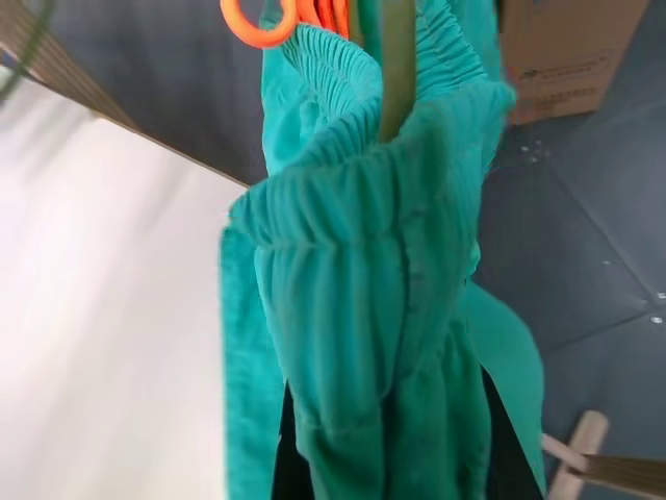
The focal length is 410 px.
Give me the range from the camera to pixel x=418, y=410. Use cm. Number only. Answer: 6.2
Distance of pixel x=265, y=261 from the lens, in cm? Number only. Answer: 6.9
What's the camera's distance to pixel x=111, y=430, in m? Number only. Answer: 0.259
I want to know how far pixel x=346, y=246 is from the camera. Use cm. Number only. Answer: 6.3
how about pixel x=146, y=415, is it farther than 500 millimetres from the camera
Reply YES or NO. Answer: NO
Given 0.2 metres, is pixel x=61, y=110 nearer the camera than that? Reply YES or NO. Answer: NO
